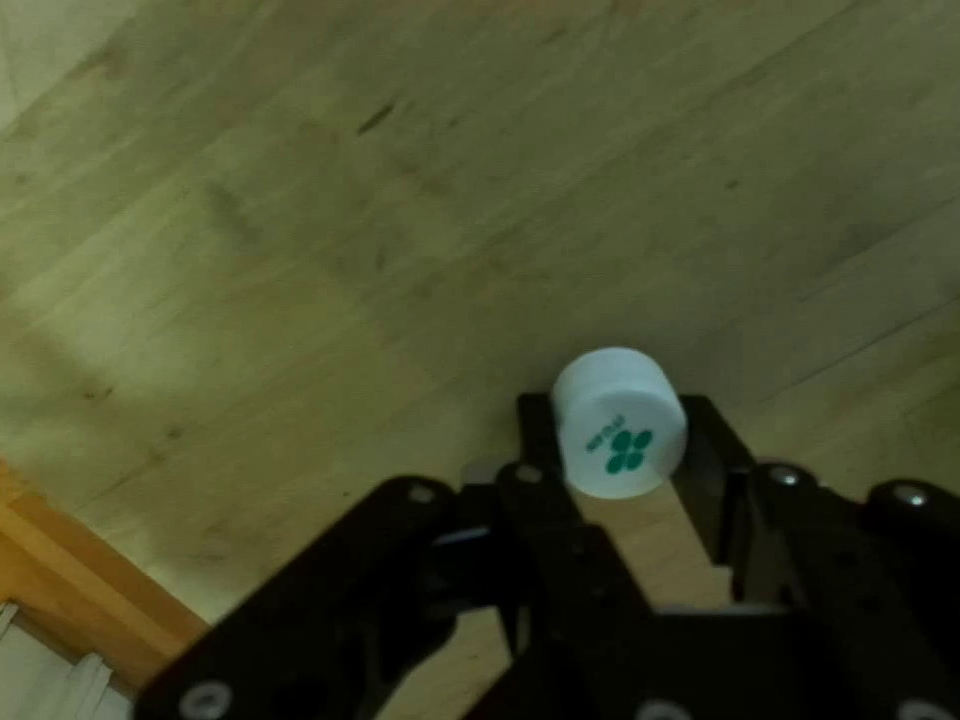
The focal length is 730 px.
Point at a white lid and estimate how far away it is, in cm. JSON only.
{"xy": [619, 413], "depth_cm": 15.1}
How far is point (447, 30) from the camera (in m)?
0.132
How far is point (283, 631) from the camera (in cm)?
8.9
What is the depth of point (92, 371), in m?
0.162
